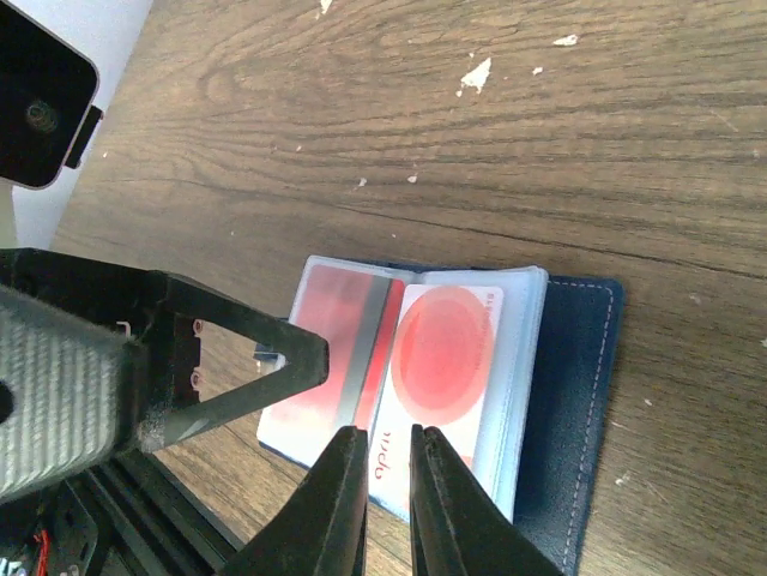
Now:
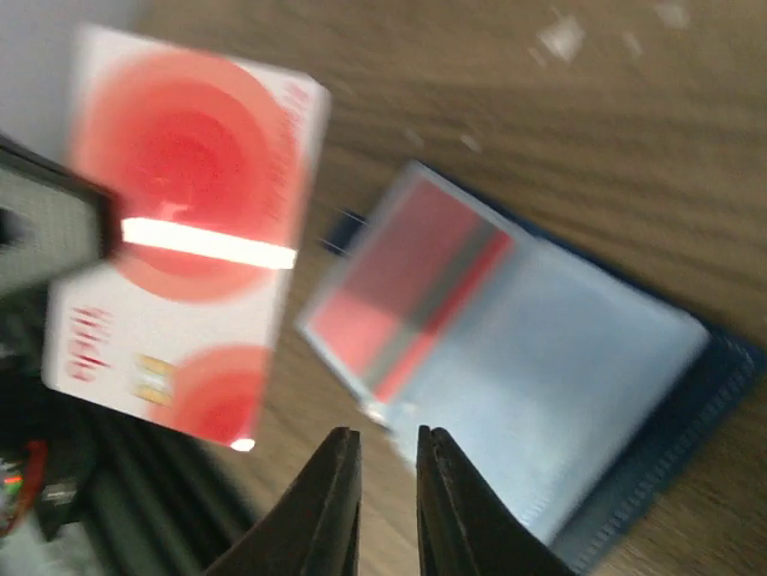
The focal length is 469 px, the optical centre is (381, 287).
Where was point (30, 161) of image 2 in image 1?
moved
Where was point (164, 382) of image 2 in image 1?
hidden
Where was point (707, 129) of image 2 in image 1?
[613, 132]
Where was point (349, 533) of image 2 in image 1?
on the gripper
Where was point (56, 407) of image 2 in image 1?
[60, 494]
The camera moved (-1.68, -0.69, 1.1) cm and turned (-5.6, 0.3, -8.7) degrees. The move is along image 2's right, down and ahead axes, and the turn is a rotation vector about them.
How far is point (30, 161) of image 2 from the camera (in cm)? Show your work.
In image 1: it moved, so can't triangulate
Depth ~ 10.2 cm
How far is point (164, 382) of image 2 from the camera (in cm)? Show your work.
In image 1: hidden, so can't triangulate
Depth ~ 11.1 cm
